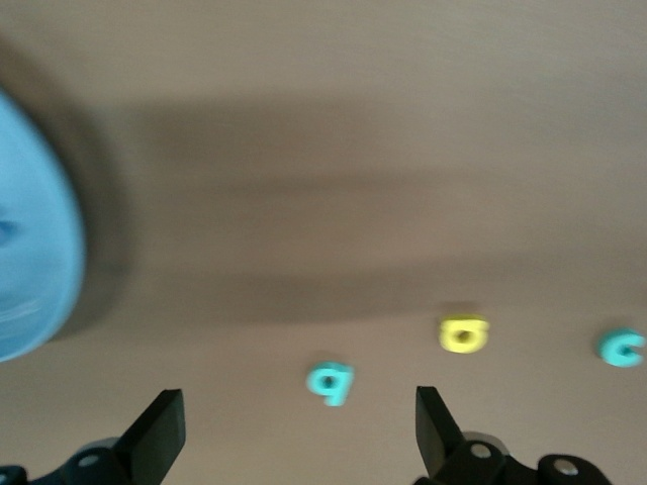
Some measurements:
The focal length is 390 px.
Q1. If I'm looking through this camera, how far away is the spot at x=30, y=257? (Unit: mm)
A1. 227 millimetres.

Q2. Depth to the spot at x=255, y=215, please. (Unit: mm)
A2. 219 millimetres.

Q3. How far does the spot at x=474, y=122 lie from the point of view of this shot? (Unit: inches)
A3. 7.7 inches.

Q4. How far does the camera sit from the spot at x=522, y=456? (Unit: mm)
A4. 293 millimetres.

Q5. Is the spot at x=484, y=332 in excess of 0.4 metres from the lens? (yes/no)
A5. No.

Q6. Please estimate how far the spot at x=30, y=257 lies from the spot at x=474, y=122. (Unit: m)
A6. 0.258 metres.

